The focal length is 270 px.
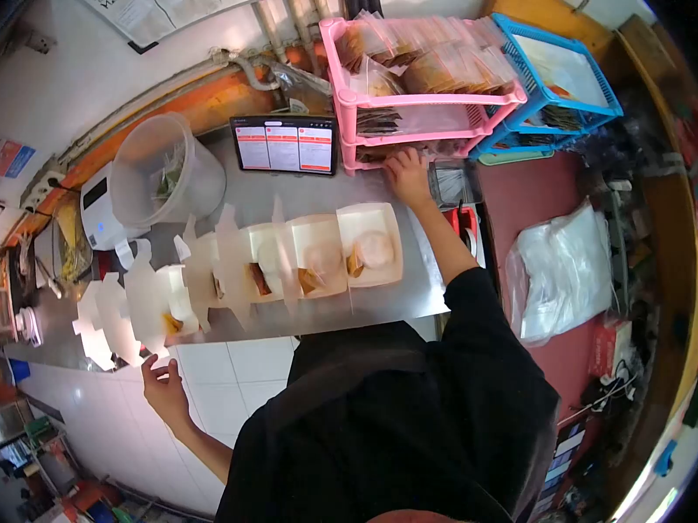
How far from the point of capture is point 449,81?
299mm

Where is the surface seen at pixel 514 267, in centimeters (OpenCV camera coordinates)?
(42.2, 1.2, 58.9)

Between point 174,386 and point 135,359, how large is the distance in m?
0.42

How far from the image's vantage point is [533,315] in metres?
0.58

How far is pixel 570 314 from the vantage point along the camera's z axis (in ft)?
1.78

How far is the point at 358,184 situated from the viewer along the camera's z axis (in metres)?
0.64

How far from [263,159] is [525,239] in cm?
68.8

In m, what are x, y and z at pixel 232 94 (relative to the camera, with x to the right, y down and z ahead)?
(-0.277, -0.415, 0.519)

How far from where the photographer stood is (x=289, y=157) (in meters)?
0.60

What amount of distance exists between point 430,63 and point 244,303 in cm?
61.4

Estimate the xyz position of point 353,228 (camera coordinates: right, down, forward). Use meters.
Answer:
(0.011, -0.076, 0.611)

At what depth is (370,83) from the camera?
1.079 feet

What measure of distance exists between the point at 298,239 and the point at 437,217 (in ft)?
1.15

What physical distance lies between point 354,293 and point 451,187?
362 mm

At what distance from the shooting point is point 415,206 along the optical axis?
493 mm

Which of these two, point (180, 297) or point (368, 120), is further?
point (180, 297)

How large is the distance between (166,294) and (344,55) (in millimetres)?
712

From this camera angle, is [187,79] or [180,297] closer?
[187,79]

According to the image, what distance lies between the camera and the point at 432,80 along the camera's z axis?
1.027 ft

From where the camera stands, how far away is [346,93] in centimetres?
30.4
